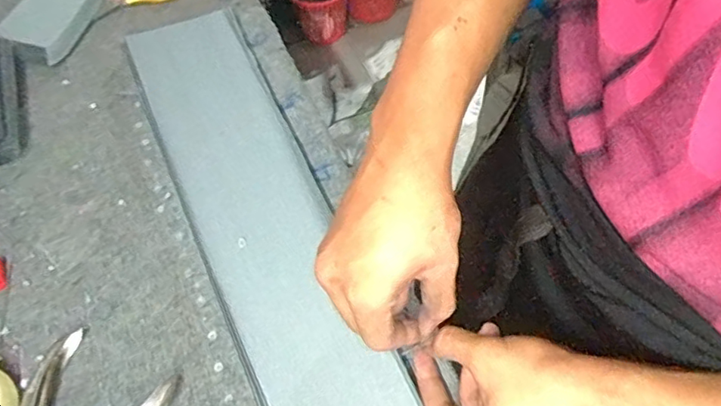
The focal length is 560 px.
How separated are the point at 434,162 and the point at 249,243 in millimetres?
184

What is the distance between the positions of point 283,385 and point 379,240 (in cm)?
13.4

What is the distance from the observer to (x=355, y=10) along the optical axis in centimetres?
190.1

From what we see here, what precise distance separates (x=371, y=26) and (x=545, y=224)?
1743 mm

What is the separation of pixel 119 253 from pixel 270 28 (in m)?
0.30

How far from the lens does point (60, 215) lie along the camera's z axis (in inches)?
19.99

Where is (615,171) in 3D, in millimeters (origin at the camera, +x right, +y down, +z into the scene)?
(121, -15, 264)

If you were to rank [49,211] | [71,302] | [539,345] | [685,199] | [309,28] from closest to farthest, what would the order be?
[685,199], [539,345], [71,302], [49,211], [309,28]

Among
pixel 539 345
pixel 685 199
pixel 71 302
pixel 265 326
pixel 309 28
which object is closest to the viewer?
pixel 685 199

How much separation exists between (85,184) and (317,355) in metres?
0.29

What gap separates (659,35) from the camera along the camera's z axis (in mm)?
231

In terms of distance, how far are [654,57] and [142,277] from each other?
40.2 centimetres

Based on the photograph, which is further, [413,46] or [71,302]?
[71,302]

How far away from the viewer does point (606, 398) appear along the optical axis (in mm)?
300

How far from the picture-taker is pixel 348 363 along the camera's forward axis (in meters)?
0.40

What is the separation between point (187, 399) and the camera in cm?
40.7

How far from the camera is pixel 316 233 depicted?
1.490 ft

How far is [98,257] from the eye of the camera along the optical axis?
48.0cm

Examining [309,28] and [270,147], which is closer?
[270,147]

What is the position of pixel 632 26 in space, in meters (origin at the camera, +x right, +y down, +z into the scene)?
(0.122, -0.079, 0.249)

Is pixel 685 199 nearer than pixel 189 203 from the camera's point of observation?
Yes

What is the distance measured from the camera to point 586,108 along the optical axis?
0.28 metres

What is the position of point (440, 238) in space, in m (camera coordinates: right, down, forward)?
(0.050, 0.022, 0.347)
